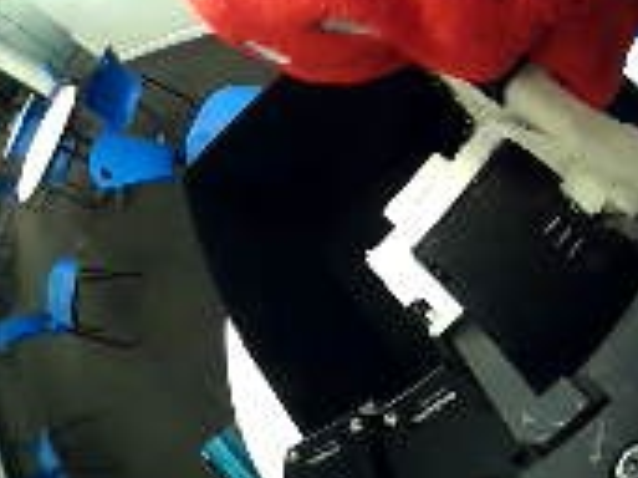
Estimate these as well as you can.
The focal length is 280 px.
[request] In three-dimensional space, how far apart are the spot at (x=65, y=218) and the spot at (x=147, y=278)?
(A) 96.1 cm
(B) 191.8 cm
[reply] (B)
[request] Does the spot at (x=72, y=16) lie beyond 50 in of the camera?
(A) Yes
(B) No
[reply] (A)
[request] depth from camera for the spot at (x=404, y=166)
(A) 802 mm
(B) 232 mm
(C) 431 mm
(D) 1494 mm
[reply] (C)
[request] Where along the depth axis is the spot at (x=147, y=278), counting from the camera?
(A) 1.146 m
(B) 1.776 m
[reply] (B)
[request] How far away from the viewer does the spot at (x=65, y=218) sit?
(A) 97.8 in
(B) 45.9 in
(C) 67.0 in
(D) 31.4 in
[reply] (A)
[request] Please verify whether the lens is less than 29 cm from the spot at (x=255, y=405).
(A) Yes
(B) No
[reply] (B)
